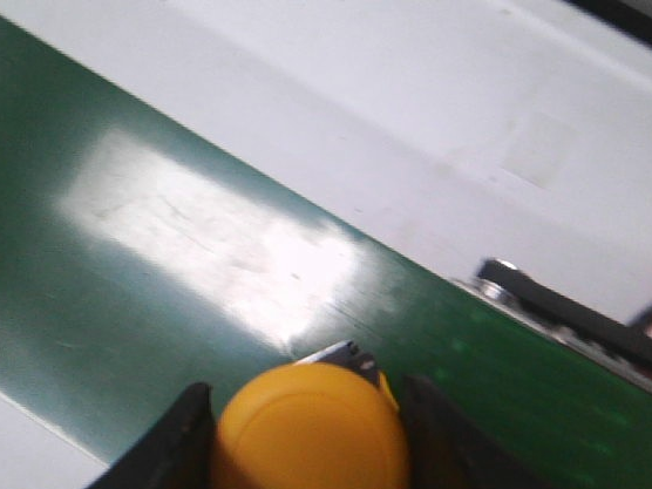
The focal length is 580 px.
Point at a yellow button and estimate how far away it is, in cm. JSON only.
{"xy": [311, 460], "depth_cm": 9.9}
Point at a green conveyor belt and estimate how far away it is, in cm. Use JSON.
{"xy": [117, 264], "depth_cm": 26.3}
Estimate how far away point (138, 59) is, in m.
0.353
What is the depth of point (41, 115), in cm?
27.5
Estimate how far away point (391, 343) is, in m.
0.253
